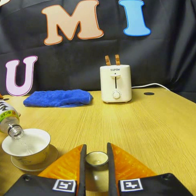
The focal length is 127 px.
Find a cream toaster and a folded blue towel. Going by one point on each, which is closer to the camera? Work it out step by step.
Cream toaster: at (115, 84), depth ~ 52.1 cm
Folded blue towel: at (58, 97), depth ~ 58.9 cm
Depths: 52.1 < 58.9
Closer to the camera: cream toaster
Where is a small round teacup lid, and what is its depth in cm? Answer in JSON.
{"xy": [96, 159], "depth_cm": 12.6}
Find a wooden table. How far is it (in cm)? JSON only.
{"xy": [168, 131], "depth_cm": 27.3}
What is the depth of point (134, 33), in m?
0.685
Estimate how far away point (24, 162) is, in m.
0.152
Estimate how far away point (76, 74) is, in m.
0.793
